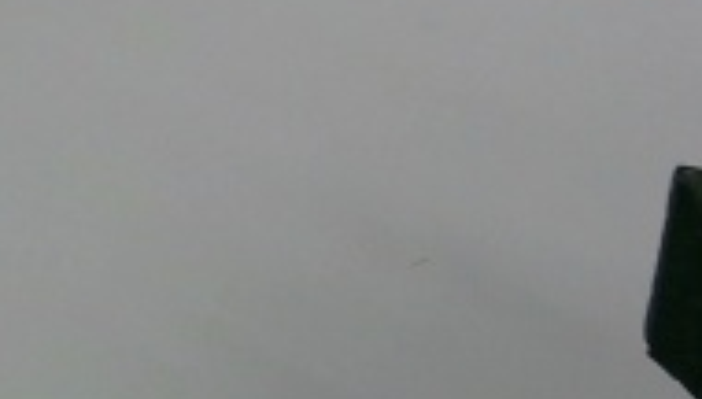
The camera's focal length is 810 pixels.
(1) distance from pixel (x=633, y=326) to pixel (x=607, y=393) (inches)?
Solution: The direct distance between pixel (x=633, y=326) and pixel (x=607, y=393) works out to 1.0 inches.
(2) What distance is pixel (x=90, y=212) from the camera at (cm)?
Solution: The distance from the camera to pixel (x=90, y=212) is 24.9 centimetres.
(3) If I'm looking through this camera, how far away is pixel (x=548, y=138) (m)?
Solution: Pixel (x=548, y=138) appears at a camera distance of 0.295 metres.
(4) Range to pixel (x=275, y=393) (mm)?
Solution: Pixel (x=275, y=393) is at a depth of 216 millimetres.
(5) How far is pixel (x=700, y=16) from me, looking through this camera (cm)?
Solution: In this image, the depth of pixel (x=700, y=16) is roughly 35.4 centimetres.
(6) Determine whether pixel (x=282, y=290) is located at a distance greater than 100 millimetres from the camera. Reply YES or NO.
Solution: YES
